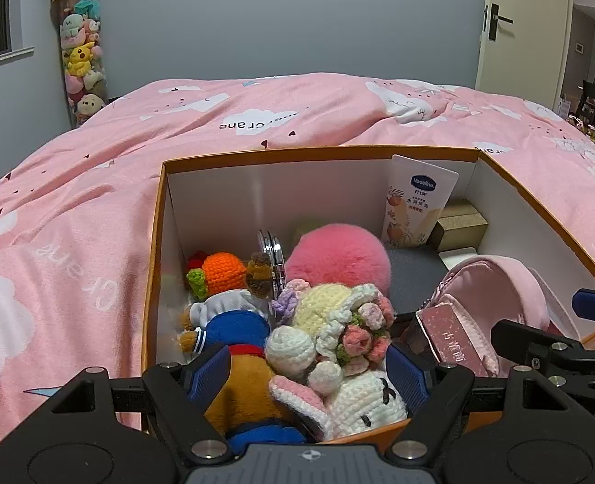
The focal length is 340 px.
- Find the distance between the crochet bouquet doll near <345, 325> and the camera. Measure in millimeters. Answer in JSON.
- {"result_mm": 187}
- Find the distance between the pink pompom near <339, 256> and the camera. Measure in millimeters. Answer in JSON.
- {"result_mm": 237}
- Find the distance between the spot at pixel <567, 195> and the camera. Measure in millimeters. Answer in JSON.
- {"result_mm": 297}
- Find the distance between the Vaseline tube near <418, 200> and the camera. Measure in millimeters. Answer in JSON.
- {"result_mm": 289}
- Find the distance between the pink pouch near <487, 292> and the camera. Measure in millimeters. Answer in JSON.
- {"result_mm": 176}
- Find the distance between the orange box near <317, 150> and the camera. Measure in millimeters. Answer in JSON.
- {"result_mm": 269}
